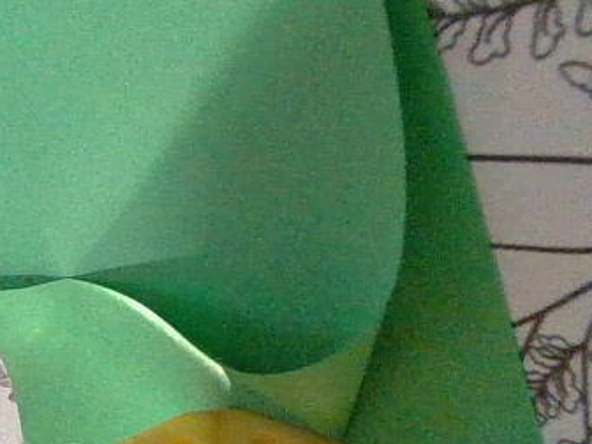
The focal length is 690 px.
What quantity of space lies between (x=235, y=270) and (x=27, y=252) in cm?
4.7

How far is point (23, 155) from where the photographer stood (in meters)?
0.096

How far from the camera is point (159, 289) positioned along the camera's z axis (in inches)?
3.58

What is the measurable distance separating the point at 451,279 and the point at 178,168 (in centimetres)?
3.3

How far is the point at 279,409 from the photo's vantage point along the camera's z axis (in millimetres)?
86

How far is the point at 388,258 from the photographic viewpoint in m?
0.065

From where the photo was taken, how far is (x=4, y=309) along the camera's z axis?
0.118 meters

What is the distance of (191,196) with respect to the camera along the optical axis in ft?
0.257

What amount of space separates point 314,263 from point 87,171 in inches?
1.40

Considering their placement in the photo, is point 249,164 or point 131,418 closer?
point 249,164

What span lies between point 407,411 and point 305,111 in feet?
0.107

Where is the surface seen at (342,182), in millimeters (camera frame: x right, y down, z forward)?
(4, -4, 64)

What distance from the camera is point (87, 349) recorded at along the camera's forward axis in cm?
10.8

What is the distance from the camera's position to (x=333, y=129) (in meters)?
0.062

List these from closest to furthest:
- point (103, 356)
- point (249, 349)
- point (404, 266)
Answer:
point (404, 266) → point (249, 349) → point (103, 356)

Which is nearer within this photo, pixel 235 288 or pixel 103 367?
pixel 235 288

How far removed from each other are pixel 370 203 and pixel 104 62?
0.035 meters

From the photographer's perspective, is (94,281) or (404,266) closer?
(404,266)

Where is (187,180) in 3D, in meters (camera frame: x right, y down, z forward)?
(-0.012, -0.005, 0.077)

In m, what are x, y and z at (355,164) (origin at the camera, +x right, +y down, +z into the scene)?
(0.005, -0.005, 0.063)

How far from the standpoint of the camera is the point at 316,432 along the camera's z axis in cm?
8.4

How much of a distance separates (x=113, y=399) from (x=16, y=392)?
3.0 cm

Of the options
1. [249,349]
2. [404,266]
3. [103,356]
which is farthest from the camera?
[103,356]
